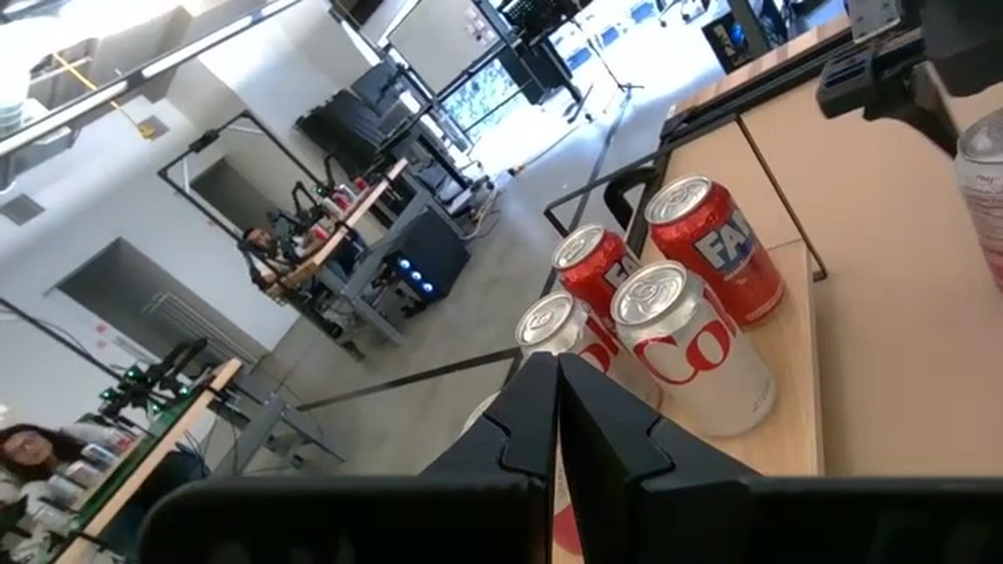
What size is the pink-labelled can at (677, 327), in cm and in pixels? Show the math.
Real size ≈ 12.9 cm
Endpoints: (633, 275), (758, 422)
Size in the image = √((758 - 633)² + (422 - 275)²) = 193 px
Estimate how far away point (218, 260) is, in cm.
432.3
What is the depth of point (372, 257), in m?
3.540
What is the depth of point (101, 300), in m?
3.773
